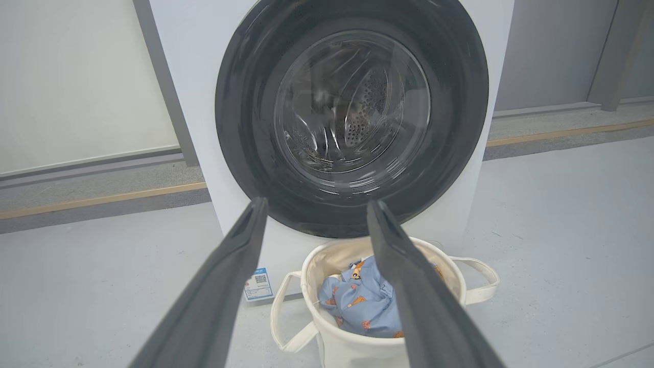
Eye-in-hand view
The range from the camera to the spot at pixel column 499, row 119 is 61.9 inches.
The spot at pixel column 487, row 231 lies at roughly 34.1 inches from the camera.
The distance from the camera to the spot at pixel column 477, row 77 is 16.8 inches.
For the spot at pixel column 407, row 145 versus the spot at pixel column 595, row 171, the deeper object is the spot at pixel column 595, row 171.
